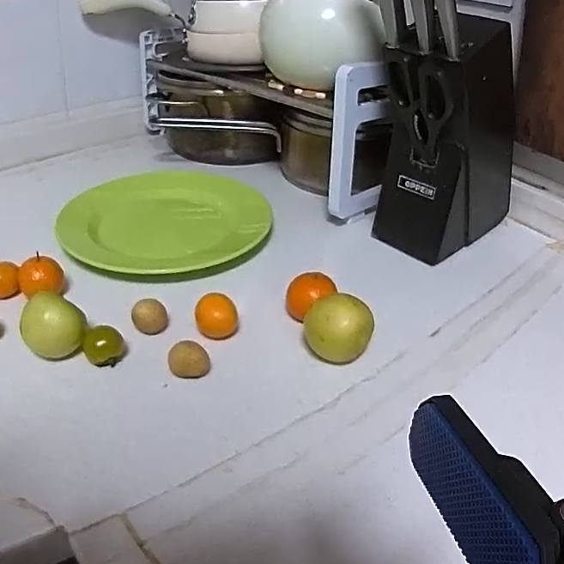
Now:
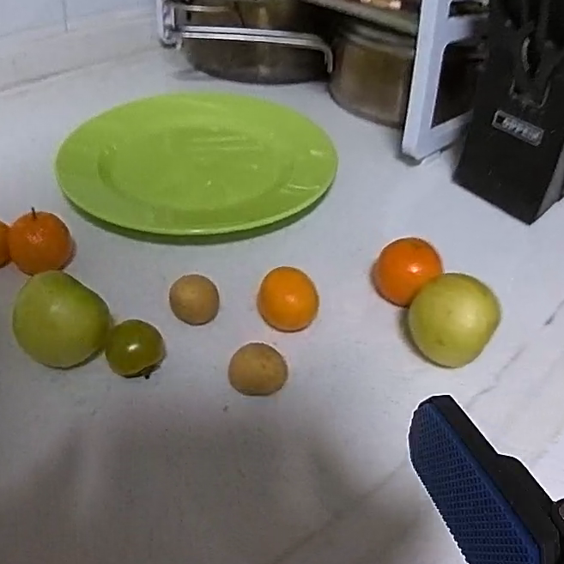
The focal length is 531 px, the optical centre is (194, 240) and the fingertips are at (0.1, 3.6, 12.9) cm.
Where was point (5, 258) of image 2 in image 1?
[16, 290]
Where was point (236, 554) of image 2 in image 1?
[163, 474]
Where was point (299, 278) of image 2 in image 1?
[223, 300]
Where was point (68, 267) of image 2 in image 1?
[62, 295]
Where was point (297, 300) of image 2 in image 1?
[220, 315]
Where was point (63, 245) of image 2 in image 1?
[59, 280]
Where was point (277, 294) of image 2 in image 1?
[207, 312]
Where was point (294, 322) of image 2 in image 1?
[219, 330]
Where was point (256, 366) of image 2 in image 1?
[184, 356]
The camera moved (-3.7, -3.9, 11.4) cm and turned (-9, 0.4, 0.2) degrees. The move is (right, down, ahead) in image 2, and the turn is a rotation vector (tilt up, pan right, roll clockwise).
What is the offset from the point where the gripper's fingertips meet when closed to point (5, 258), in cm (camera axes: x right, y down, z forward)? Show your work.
Match in image 1: (16, 290)
Lens distortion: small
Corrected for the turn = (16, 290) rotated by (9, -0.4, -0.2) degrees = (12, 207)
Parallax in y = 207 − 258 = -51 px
Pixels from centre = 207 − 240 = -33 px
Depth = (focal length × move down − pixels from centre × move ahead) ÷ parallax = (531 × (-3.9) − (-33) × 11.4) ÷ (-51) = (-2070.9 − (-376.2)) ÷ (-51) = -1694.7 ÷ (-51) = 33.2 cm
Right of the camera ≈ -12.3 cm
Down from the camera ≈ 1.2 cm
Offset = (right, down, depth) − fingertips = (-12.3, 1.2, 33.2) − (0.1, 3.6, 12.9) = (-12.4, -2.4, 20.3) cm
Between the fingers? no
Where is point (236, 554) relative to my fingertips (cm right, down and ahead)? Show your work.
Match in image 1: (163, 474)
Lens distortion: too large to triangulate
Depth ≈ 18.8 cm
Right of the camera ≈ 1.7 cm
Down from the camera ≈ 12.7 cm
Offset = (right, down, depth) − fingertips = (1.7, 12.7, 18.8) − (0.1, 3.6, 12.9) = (1.6, 9.1, 5.9) cm
Between the fingers? no
